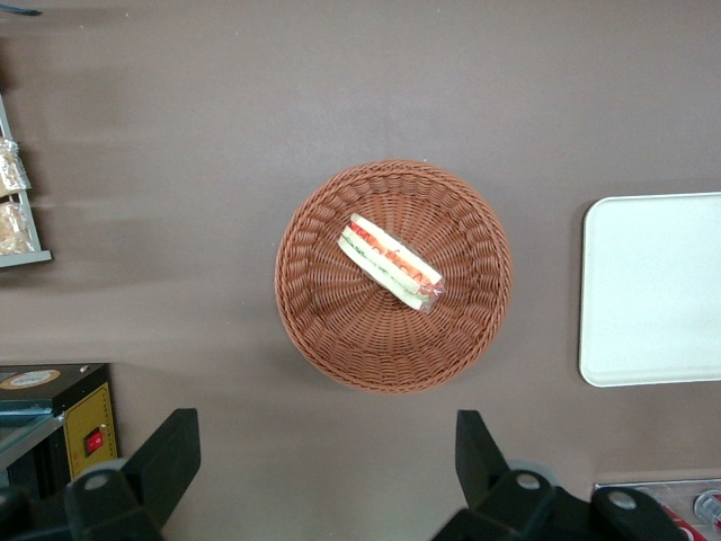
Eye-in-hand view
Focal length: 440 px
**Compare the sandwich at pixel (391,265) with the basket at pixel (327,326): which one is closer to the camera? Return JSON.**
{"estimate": "sandwich"}

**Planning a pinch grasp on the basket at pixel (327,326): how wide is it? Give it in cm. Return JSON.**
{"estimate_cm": 29.1}

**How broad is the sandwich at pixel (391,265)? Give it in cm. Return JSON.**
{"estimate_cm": 5.3}

